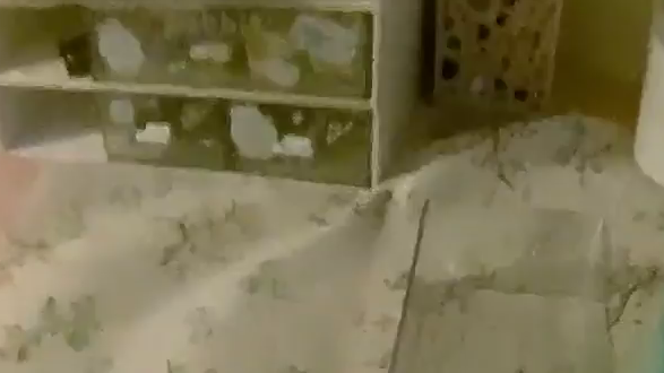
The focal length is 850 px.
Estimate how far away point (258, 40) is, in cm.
36.1
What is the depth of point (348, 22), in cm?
34.9
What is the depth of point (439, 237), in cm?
37.8
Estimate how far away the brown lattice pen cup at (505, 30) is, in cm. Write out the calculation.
Real span ≈ 6.7 cm
Opposite edges: (435, 20), (557, 38)
Apparent span = √((557 - 435)² + (38 - 20)²) = 123 px
Distance = focal length × real span / apparent span = 850 × 6.7 / 123 = 46.3 cm
